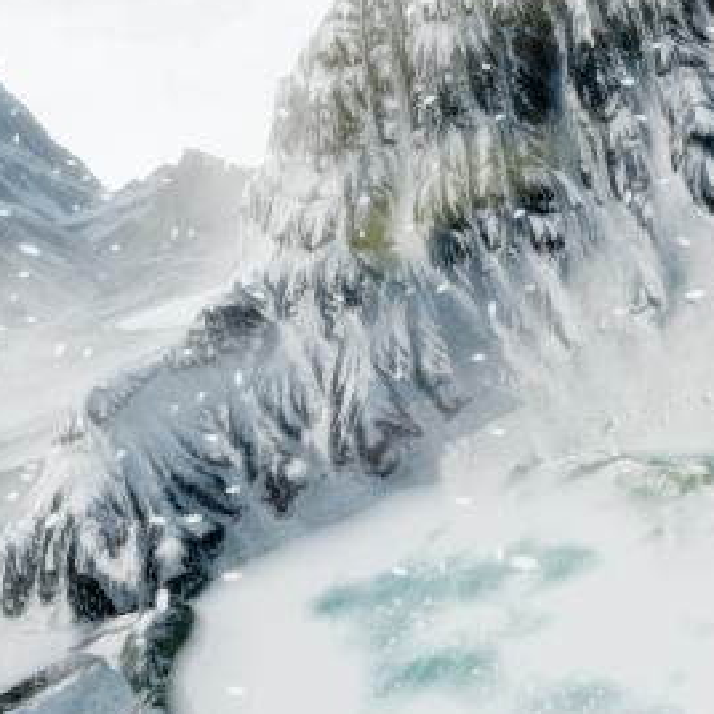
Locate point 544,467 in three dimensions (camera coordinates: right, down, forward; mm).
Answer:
(1372, 779, 6104)

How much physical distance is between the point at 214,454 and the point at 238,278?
8.84ft

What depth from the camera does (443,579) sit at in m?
5.52

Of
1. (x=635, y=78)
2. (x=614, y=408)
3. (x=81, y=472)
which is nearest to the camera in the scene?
(x=614, y=408)

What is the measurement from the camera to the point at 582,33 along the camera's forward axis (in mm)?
8269

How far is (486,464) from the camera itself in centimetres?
637

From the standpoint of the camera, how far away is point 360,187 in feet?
28.1

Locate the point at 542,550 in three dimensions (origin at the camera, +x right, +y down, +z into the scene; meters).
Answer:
(1.18, 1.19, 5.35)

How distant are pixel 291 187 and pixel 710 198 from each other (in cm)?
447

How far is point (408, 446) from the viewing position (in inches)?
263

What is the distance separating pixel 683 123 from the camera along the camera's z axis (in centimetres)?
766

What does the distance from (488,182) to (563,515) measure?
12.0 feet

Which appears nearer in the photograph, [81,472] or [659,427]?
[659,427]

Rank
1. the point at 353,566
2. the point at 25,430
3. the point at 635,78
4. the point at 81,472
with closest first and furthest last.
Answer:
the point at 353,566, the point at 81,472, the point at 635,78, the point at 25,430

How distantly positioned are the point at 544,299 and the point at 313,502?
271 centimetres

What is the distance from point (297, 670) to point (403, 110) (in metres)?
5.89

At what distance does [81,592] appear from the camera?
6.22 metres

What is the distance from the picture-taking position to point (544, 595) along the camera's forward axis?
495 cm

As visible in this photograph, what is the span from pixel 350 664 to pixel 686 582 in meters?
1.92

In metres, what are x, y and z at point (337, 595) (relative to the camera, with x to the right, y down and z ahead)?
(-0.10, 1.52, 5.74)

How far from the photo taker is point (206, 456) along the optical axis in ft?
22.8

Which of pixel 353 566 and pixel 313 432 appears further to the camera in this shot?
pixel 313 432

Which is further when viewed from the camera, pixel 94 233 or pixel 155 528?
pixel 94 233
